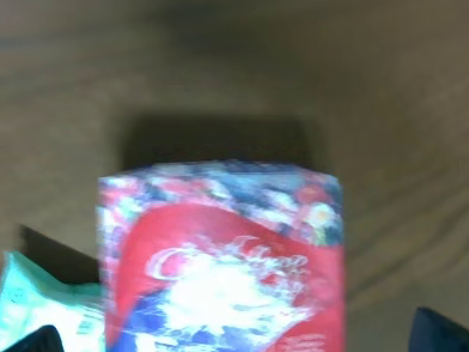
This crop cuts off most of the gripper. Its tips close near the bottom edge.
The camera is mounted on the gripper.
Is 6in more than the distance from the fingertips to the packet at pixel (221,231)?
Yes.

